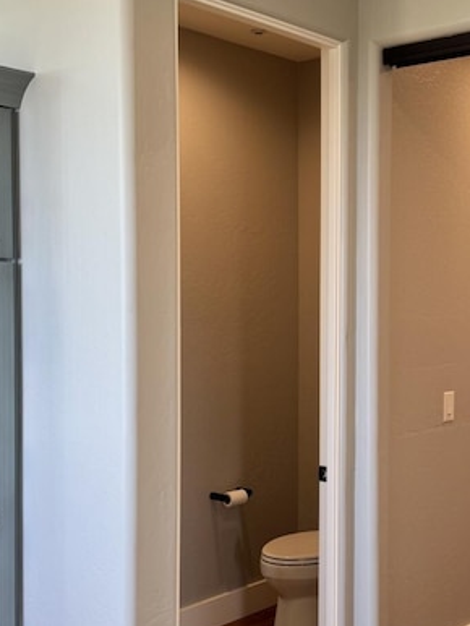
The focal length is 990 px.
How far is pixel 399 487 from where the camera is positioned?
136 inches

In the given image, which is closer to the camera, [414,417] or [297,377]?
[414,417]

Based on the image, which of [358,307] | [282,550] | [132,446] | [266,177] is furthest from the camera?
[266,177]

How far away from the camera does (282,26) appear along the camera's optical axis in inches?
121

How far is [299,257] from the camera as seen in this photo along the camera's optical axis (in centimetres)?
480

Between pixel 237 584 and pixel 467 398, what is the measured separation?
1461 mm

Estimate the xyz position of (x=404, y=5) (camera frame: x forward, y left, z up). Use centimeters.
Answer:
(321, -55, 100)

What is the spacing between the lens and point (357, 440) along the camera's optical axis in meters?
3.30

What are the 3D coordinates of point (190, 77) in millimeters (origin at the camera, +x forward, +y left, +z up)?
(4283, 183, 999)

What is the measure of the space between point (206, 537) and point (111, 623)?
1721mm

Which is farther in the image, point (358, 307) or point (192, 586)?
point (192, 586)

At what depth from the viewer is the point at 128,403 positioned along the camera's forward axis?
8.53ft

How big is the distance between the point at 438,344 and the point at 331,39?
1170 millimetres

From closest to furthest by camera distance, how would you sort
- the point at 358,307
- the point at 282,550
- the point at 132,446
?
the point at 132,446, the point at 358,307, the point at 282,550

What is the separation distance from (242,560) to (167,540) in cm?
190

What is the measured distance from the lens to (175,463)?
8.95ft

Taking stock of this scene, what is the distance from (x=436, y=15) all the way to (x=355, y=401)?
1276 millimetres

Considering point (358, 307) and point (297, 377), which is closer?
point (358, 307)

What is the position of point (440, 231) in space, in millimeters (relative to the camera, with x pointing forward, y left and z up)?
(3638, -764, 305)

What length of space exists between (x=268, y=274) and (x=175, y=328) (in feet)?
6.47

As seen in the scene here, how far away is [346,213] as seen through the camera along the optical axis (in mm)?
3278

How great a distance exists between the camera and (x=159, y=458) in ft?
8.76

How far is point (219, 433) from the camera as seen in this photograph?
4405 millimetres
